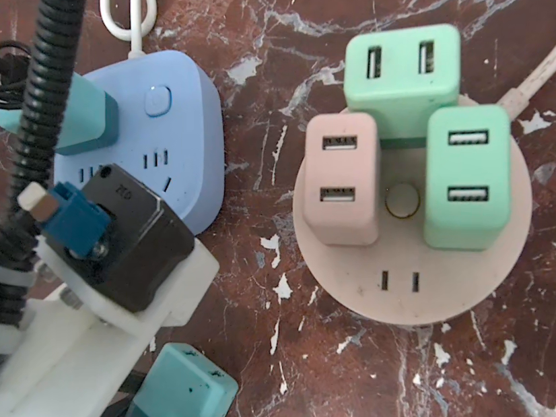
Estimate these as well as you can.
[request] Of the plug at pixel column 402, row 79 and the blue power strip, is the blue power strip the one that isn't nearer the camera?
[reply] yes
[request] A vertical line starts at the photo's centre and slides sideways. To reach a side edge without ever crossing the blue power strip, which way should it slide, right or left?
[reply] right
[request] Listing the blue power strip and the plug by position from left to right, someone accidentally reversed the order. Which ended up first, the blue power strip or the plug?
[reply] the plug
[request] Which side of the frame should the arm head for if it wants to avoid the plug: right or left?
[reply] left
